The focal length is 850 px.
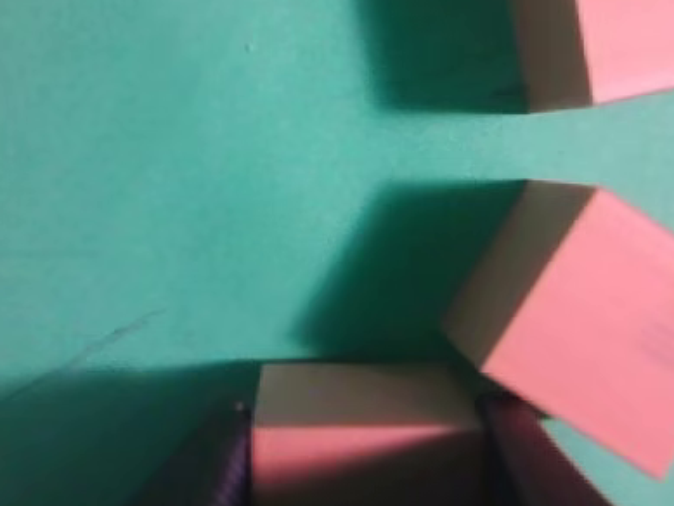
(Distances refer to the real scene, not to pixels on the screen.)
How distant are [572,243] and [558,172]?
3.1cm

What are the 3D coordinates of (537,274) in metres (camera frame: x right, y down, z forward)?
(0.027, 0.003, 0.116)

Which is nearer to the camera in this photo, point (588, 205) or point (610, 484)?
point (588, 205)

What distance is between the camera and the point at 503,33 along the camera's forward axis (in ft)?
0.453

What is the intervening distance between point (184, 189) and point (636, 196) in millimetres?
76

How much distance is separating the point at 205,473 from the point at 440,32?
0.263 ft

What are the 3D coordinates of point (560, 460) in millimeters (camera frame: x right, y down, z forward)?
(25, 23, 97)

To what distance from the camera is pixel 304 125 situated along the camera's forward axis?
138mm

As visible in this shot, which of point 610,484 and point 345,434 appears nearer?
point 345,434

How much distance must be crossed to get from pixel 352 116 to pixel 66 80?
4.5cm

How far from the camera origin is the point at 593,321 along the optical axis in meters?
0.116

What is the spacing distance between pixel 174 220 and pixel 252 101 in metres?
0.023

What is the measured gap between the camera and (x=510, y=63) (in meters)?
0.139

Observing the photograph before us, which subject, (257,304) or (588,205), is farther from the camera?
(257,304)

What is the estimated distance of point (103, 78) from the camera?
13.4cm

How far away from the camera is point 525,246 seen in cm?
12.6

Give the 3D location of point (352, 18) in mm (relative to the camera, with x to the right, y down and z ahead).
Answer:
(3, -38, 136)

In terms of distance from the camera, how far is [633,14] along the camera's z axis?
0.361ft

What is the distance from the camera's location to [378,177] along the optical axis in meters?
0.140

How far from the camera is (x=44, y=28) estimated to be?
0.133 metres

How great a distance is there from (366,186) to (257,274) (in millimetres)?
23
